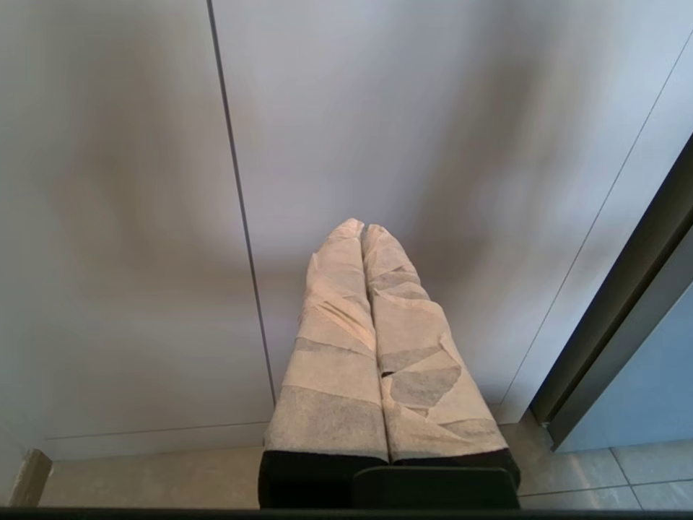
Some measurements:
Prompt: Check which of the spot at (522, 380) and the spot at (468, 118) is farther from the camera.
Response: spot at (522, 380)

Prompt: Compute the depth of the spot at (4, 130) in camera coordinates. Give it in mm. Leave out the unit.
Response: 418

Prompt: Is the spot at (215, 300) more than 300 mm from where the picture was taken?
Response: Yes.

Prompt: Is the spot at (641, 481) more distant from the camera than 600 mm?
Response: Yes.

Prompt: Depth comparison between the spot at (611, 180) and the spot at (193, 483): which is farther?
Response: spot at (193, 483)

